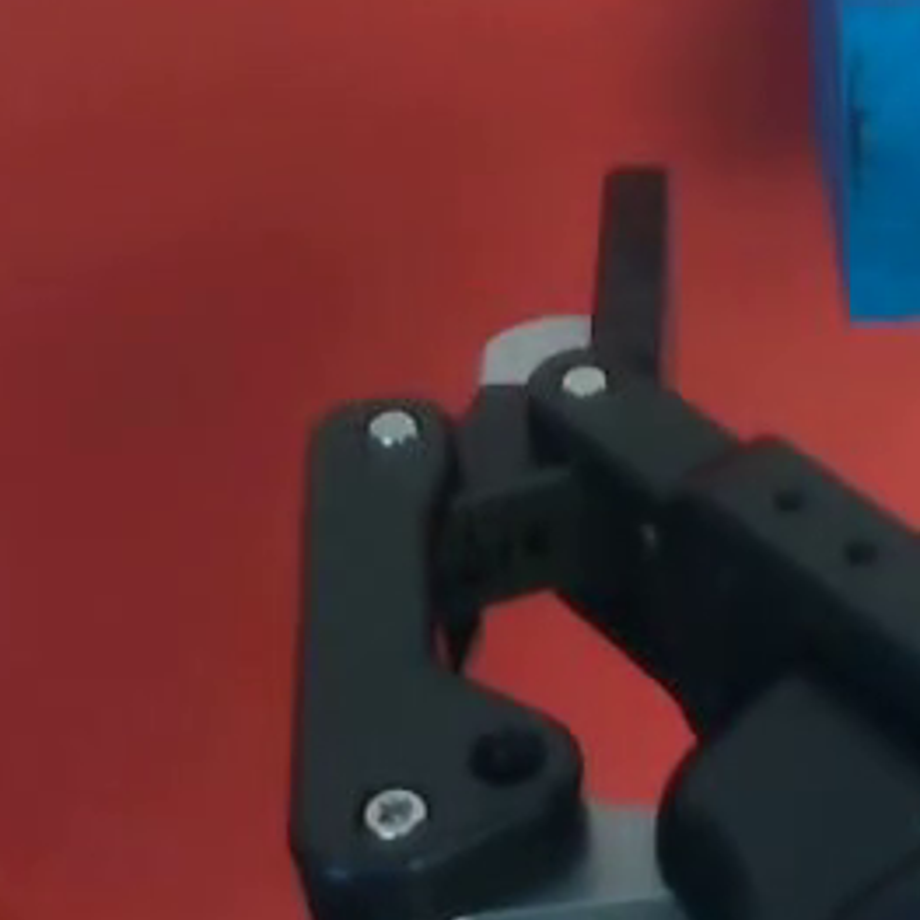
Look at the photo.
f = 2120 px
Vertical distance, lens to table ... 29.1 centimetres
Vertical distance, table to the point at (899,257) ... 8.4 centimetres
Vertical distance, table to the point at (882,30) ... 8.3 centimetres
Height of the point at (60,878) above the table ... 0.0 centimetres
